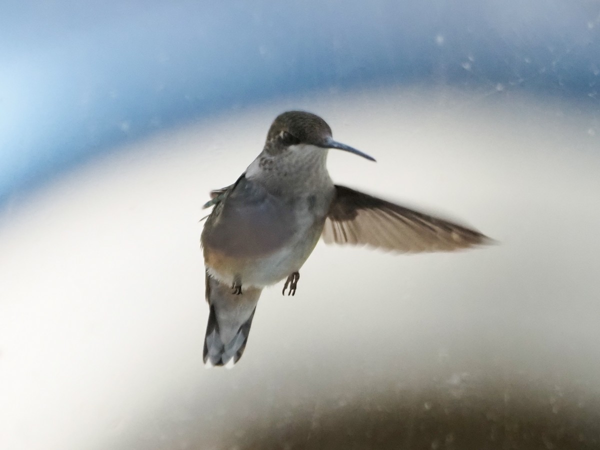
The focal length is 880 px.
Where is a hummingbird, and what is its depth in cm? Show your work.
Location: (294, 226)
Edges: (207, 272), (443, 219)
Span in the image = sqrt((443 - 207)^2 + (272 - 219)^2) = 242 px
Actual span: about 6.3 cm
Depth = focal length * actual span / span in the image = 880 * 6.3 / 242 = 22.9 cm
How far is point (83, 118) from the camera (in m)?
0.285
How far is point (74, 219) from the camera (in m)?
0.310
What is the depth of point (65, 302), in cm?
29.6
